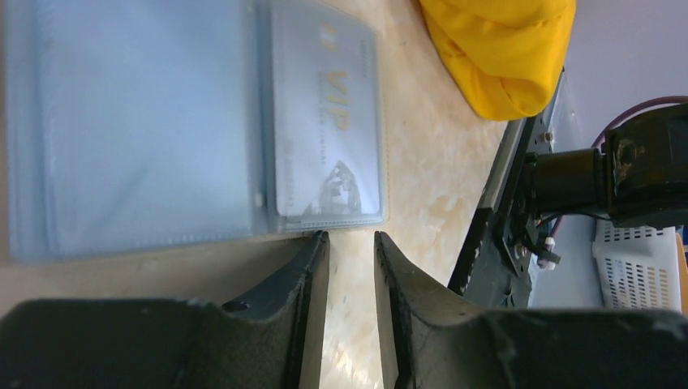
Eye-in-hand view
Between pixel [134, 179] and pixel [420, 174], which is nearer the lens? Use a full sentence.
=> When pixel [420, 174] and pixel [134, 179] are compared by distance to the camera, the closer is pixel [134, 179].
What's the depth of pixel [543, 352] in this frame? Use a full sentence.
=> Looking through the camera, pixel [543, 352] is about 30 millimeters away.
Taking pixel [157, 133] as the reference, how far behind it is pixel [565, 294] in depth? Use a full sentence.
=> From the viewpoint, pixel [565, 294] is farther than pixel [157, 133] by approximately 364 millimeters.
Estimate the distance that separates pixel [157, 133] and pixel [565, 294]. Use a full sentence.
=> The vector from pixel [157, 133] to pixel [565, 294] has a length of 521 millimeters.
